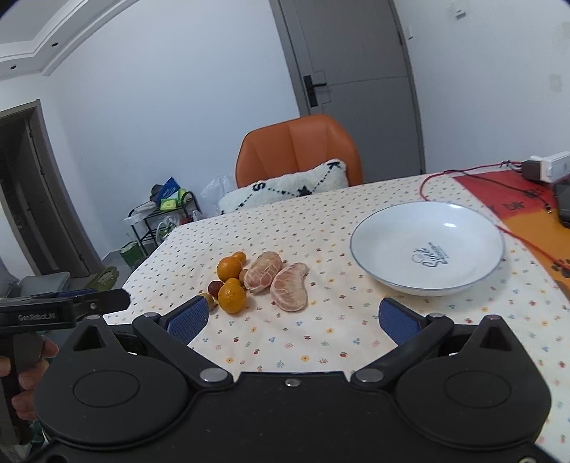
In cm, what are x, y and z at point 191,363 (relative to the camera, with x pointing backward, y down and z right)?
(-5.9, 3.3, -2.6)

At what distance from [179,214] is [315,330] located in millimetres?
1985

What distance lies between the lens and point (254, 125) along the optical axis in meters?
1.822

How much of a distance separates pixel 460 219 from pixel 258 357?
329 millimetres

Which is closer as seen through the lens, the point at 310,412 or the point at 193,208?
the point at 310,412

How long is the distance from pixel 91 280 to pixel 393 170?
10.234 feet

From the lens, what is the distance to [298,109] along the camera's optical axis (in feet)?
5.745

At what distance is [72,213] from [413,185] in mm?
2953

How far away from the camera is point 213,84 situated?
1680 mm

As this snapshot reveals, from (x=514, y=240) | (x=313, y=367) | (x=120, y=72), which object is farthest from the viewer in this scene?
(x=120, y=72)

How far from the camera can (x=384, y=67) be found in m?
1.534

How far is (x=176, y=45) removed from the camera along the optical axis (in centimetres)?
151.1

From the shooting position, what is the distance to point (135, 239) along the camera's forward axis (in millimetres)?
2162

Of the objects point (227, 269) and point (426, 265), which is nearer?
point (426, 265)

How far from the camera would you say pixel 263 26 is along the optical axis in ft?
4.752

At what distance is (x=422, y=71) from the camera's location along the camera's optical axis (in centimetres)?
135.6

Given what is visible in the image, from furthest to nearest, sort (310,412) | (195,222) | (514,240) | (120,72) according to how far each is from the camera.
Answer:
(120,72)
(195,222)
(514,240)
(310,412)

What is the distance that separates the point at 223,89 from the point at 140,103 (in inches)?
29.61

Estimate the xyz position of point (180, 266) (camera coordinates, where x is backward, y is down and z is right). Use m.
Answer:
(-0.478, 0.059, -0.215)

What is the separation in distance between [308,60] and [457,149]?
114.7 centimetres

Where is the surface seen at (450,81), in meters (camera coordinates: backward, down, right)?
(-1.061, -0.829, 0.850)

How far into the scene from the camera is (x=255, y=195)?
0.911 m
